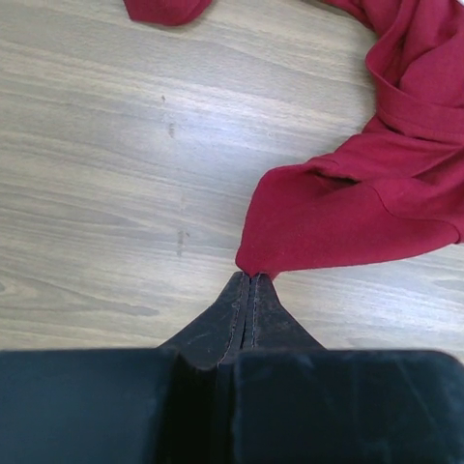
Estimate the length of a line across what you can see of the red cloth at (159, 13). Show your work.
Physical size ≈ 5.8 cm
Edges: (128, 13), (201, 13)
Size in pixels = 201 - 128 = 73 px
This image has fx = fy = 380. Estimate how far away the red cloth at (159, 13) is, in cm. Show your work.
Distance from the camera = focal length * physical size / size in pixels = 380 * 5.8 / 73 = 30.2 cm
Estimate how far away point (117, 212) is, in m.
0.321
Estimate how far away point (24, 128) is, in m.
0.309
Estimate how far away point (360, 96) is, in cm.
31.3
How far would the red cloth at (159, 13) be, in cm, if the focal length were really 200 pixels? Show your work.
Distance from the camera = focal length * physical size / size in pixels = 200 * 5.8 / 73 = 15.9 cm
